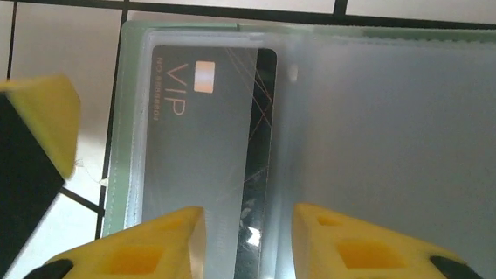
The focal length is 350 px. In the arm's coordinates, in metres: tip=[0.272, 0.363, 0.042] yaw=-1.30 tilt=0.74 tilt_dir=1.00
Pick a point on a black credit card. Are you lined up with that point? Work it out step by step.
Black credit card: at (197, 146)
Where the gripper would land if lowered vertically: (287, 203)
Error right in the picture ≈ -0.033 m
Error up in the picture ≈ 0.019 m
Picture right, in the arm's axes = (cos(yaw), sin(yaw)) = (cos(-1.30), sin(-1.30)) = (0.267, -0.964)
Picture up, in the arm's axes = (-sin(yaw), cos(yaw)) = (0.964, 0.267)
Move = error right · picture right + error up · picture up = -0.033 · (0.267, -0.964) + 0.019 · (0.964, 0.267) = (0.010, 0.037) m
Goal = tip + move = (0.272, 0.363) + (0.010, 0.037) = (0.282, 0.400) m
Length of the move = √(0.010² + 0.037²) = 0.038 m
Lined up (within 0.02 m)? 0.038 ≥ 0.02, so no
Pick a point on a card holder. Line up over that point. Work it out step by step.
Card holder: at (397, 146)
Where the gripper would land if lowered vertically: (287, 203)
Error right in the picture ≈ 0.034 m
Error up in the picture ≈ 0.019 m
Picture right, in the arm's axes = (cos(yaw), sin(yaw)) = (cos(-1.30), sin(-1.30)) = (0.267, -0.964)
Picture up, in the arm's axes = (-sin(yaw), cos(yaw)) = (0.964, 0.267)
Move = error right · picture right + error up · picture up = 0.034 · (0.267, -0.964) + 0.019 · (0.964, 0.267) = (0.027, -0.028) m
Goal = tip + move = (0.272, 0.363) + (0.027, -0.028) = (0.299, 0.335) m
Length of the move = √(0.027² + (-0.028)²) = 0.039 m
Lined up to begin with (within 0.02 m)? 0.039 ≥ 0.02, so no
